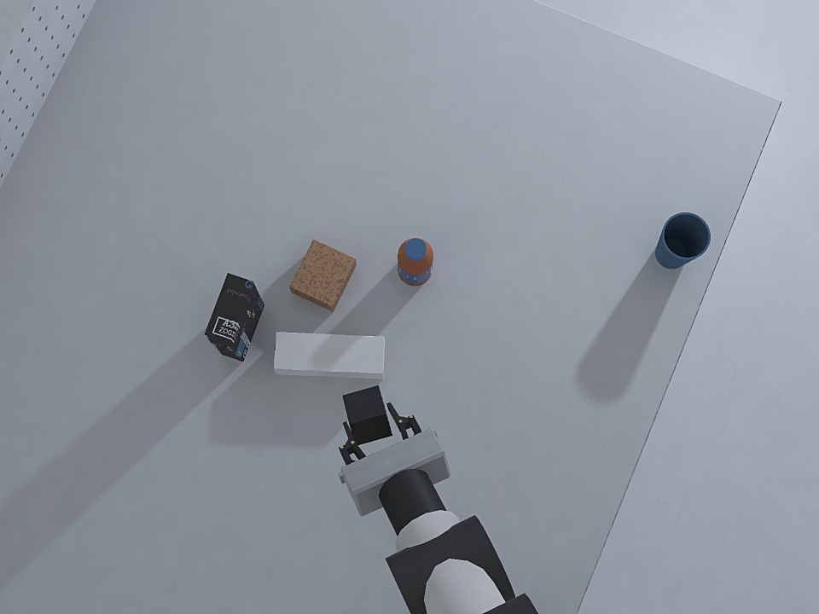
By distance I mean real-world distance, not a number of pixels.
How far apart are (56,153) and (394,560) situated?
2.874 ft

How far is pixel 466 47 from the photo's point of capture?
208.5cm

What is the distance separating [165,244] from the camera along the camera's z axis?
2.022m

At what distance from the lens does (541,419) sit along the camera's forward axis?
6.483 ft

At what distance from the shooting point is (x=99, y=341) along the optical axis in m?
1.993

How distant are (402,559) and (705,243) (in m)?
0.681

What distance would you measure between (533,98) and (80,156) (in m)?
0.692

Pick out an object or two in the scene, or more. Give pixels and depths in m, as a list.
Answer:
- box [322,275]: 1.970 m
- block [329,355]: 1.936 m

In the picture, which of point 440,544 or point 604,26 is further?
point 604,26

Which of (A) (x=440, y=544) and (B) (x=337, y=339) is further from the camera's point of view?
(B) (x=337, y=339)

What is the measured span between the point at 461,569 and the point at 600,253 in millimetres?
666

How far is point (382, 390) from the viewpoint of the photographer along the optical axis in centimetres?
198.2

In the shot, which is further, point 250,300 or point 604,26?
point 604,26

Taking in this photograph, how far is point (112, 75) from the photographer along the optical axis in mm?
2072

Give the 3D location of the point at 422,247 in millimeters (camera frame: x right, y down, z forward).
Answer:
(18, -82, 1887)

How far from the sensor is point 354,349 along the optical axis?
1938 millimetres

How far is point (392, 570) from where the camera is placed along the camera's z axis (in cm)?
155.9

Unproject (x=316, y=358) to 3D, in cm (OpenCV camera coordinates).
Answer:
(-13.3, 7.4, 193.5)
